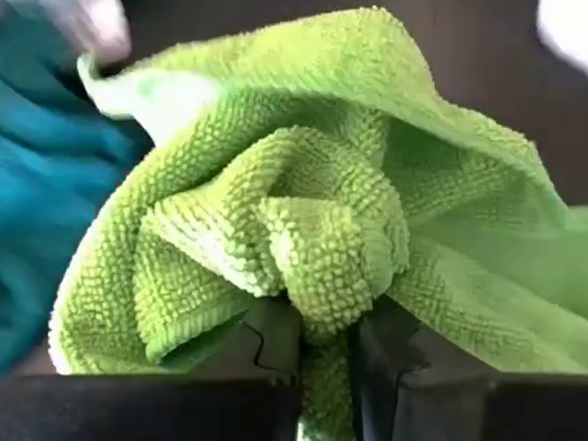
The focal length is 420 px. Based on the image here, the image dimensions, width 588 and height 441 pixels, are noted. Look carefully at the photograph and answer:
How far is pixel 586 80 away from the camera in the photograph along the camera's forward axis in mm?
157

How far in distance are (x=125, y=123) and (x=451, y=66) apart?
0.486 feet

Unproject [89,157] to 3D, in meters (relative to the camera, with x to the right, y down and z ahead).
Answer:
(-0.094, -0.029, 0.189)

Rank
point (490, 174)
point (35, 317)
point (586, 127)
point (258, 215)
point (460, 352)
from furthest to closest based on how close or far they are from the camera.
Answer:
1. point (35, 317)
2. point (586, 127)
3. point (490, 174)
4. point (258, 215)
5. point (460, 352)

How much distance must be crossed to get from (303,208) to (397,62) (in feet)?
0.146

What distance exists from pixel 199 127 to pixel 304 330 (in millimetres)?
54

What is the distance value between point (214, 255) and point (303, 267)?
0.065 feet

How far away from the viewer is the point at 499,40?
16.5cm

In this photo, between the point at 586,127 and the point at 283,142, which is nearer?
the point at 283,142

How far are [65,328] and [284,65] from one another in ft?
0.260

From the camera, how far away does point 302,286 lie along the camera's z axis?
8.1 cm

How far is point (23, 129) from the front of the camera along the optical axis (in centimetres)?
16.9

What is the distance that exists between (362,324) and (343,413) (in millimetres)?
22

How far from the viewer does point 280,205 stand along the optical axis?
88 millimetres

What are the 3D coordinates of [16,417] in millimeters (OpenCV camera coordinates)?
(-24, 17, 35)

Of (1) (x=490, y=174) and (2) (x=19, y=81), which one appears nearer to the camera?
(1) (x=490, y=174)

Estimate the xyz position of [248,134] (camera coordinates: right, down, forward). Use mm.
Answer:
(-11, -21, 103)

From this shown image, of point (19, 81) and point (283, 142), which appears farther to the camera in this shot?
point (19, 81)

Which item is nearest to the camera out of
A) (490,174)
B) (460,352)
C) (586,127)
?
(460,352)

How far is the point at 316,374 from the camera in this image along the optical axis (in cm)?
8.6

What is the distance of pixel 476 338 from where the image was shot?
10.1 cm

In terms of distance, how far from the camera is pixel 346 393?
87 millimetres

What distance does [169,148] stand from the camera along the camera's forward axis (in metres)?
0.099
